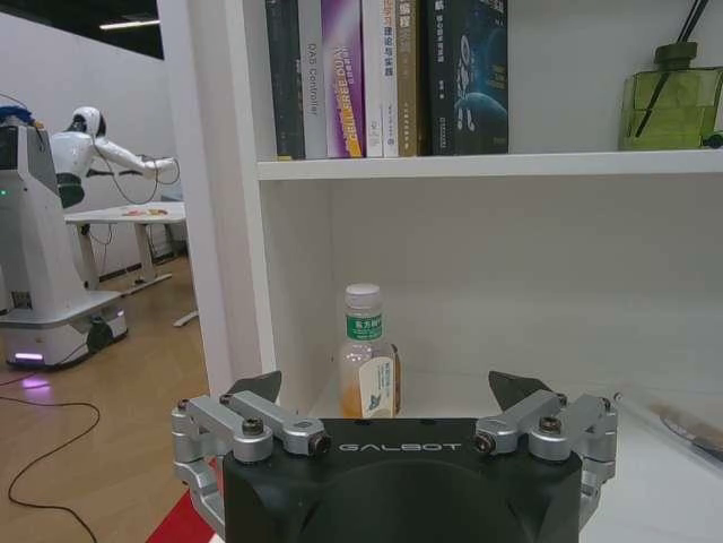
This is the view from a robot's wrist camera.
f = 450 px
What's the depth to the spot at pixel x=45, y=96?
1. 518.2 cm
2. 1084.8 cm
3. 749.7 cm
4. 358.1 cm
4
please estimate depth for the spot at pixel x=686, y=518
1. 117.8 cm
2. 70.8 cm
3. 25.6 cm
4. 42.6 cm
4
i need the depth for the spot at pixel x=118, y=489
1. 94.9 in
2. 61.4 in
2
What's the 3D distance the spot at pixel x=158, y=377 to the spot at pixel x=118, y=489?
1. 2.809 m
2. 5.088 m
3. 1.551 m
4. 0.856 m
4
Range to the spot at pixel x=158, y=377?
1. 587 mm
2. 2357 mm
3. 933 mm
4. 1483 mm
2
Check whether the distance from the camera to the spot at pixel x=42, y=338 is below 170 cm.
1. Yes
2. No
2
